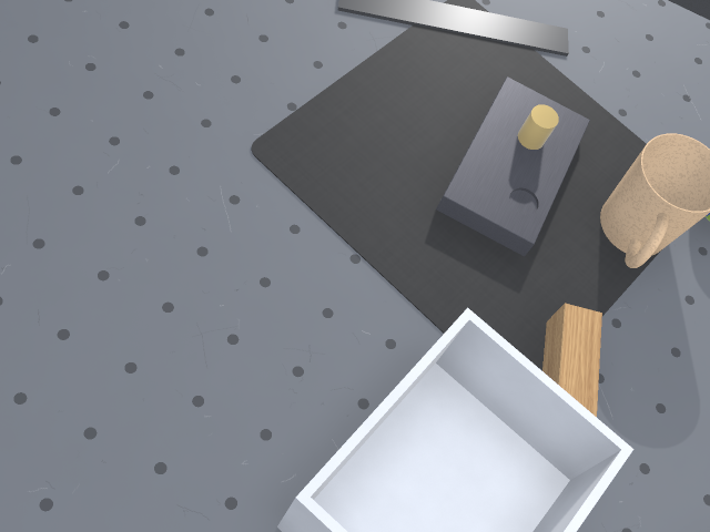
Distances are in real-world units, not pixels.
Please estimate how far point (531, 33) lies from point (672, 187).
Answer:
22.1 cm
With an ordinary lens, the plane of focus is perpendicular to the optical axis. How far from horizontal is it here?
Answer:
29°
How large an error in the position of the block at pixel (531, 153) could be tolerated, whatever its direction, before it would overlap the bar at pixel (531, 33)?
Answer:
6.4 cm
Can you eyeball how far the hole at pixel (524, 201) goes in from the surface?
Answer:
0.4 cm
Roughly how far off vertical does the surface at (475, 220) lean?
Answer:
1°
